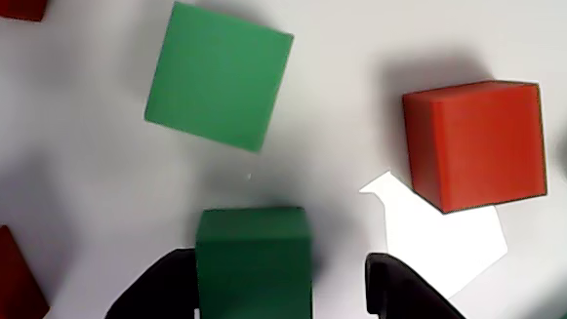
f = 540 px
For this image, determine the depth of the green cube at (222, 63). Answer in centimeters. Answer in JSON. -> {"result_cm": 8.7}
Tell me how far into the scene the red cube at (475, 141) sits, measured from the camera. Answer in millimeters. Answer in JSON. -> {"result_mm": 94}
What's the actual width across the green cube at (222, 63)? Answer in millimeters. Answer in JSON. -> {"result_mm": 21}
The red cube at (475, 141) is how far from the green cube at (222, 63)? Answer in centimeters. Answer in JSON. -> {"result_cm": 4.7}
